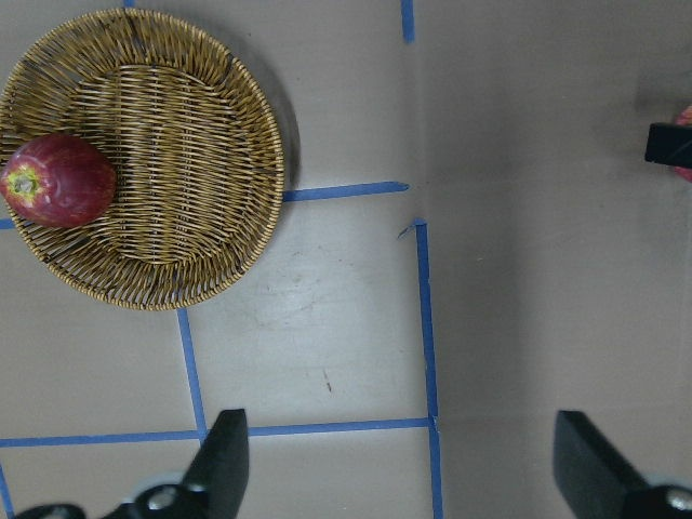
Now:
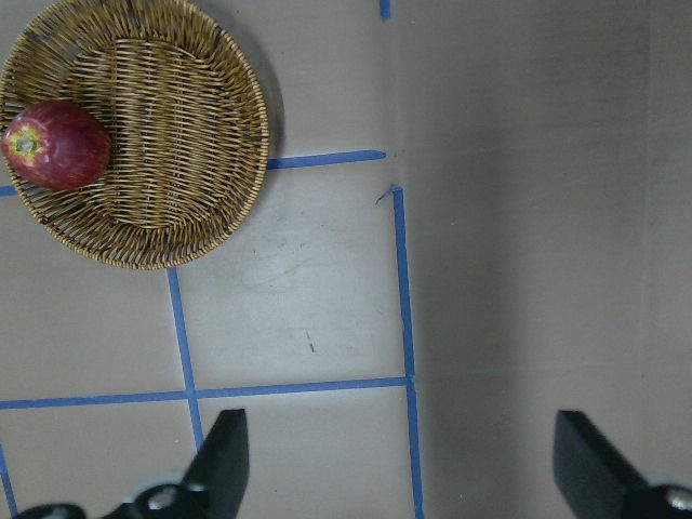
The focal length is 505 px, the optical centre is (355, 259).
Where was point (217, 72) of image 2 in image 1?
[228, 100]
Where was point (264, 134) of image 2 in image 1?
[279, 169]
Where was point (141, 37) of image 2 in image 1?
[146, 62]
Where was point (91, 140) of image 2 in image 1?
[94, 176]
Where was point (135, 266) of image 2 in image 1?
[143, 307]
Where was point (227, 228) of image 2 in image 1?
[240, 267]
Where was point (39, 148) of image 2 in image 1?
[39, 188]
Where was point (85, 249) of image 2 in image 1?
[90, 288]
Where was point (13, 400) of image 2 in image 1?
[18, 438]
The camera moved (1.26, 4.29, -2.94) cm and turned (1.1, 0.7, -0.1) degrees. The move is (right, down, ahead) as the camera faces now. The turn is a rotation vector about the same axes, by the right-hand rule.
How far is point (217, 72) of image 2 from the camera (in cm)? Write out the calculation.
Match in image 1: (228, 100)
Lens distortion: small
With the camera's turn undone = (228, 100) rotated by (-1.1, -0.7, 0.1) degrees = (222, 110)
Disparity in y = 110 - 72 = 38 px
Pixels from centre = 110 - 259 = -149 px
Depth = (focal length * move down - pixels from centre * move ahead) / disparity = (505 * 4.29 - (-149) * (-2.94)) / 38 = (2166.45 - 438.06) / 38 = 1728.39 / 38 = 45.5 cm
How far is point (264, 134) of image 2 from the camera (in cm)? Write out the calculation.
Match in image 1: (279, 169)
Lens distortion: small
With the camera's turn undone = (279, 169) rotated by (-1.1, -0.7, 0.1) degrees = (273, 179)
Disparity in y = 179 - 134 = 45 px
Pixels from centre = 179 - 259 = -80 px
Depth = (focal length * move down - pixels from centre * move ahead) / disparity = (505 * 4.29 - (-80) * (-2.94)) / 45 = (2166.45 - 235.2) / 45 = 1931.25 / 45 = 42.9 cm
